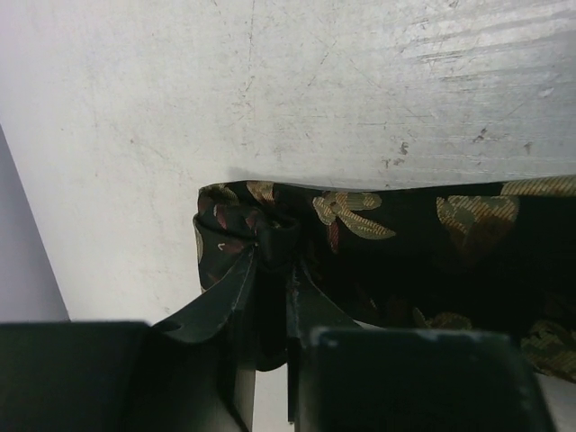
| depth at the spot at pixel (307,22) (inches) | 4.9 |
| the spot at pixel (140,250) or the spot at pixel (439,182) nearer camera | spot at pixel (439,182) |
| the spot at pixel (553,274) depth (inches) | 3.6 |
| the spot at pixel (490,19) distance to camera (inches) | 3.6 |
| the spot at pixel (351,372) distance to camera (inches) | 1.2 |
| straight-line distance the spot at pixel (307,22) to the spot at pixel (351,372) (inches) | 4.9 |
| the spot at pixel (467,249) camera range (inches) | 4.0 |
